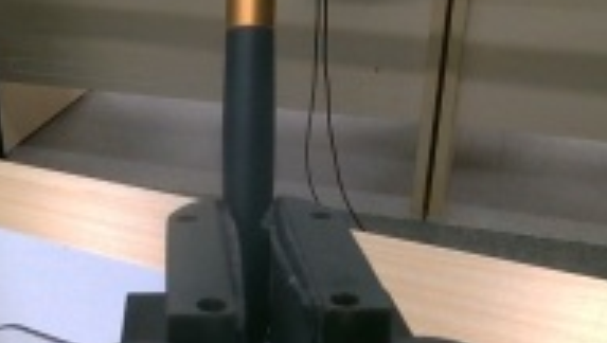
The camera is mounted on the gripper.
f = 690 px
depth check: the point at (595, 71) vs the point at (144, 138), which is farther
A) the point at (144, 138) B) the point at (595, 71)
A
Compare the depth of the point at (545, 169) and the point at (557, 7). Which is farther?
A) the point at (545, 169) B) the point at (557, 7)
A
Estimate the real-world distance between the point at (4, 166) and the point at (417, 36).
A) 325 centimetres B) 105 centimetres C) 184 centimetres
B
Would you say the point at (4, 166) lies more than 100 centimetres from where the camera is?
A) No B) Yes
A
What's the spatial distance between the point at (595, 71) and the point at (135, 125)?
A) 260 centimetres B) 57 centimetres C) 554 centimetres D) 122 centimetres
D
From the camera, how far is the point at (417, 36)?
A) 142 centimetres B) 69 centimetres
A
